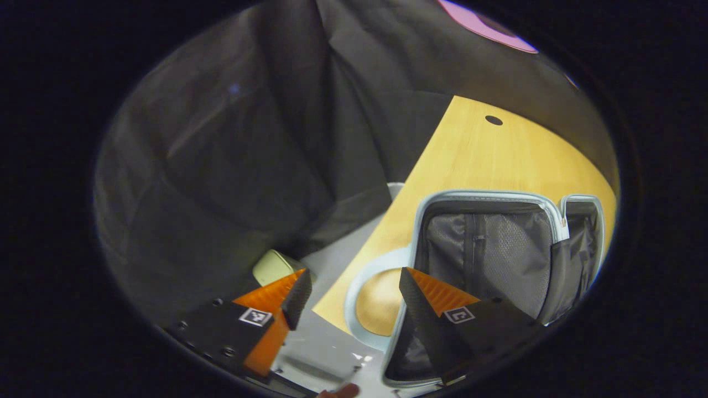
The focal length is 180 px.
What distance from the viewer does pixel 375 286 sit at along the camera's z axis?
20.7cm

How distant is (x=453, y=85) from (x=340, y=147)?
509 mm

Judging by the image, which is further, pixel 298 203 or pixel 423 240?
pixel 298 203

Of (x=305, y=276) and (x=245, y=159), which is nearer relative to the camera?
(x=305, y=276)

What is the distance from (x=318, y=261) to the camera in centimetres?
94.4

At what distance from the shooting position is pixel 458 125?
35.3 cm

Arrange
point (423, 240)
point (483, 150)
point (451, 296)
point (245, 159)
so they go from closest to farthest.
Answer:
point (451, 296), point (423, 240), point (483, 150), point (245, 159)

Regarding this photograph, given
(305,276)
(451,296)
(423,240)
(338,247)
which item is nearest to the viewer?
(451,296)

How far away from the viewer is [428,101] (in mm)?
510

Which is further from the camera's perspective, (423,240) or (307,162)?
(307,162)

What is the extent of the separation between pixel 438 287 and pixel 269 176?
58.3 centimetres

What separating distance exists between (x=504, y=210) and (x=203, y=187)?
0.671 meters

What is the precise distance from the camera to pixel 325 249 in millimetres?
971

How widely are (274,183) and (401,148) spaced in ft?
1.951

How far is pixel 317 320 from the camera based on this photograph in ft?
2.558

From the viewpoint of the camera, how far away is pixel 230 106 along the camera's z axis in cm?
32.3

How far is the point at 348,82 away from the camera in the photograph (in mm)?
514

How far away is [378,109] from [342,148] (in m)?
0.245

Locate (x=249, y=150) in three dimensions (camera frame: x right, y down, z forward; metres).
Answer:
(-0.308, -0.175, 0.442)

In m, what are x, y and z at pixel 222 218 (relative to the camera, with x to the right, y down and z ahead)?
(-0.436, 0.062, 0.472)

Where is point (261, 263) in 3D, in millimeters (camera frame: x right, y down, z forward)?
(-440, 334, 725)

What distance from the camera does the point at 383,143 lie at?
796mm

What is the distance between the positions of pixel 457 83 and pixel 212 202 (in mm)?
892
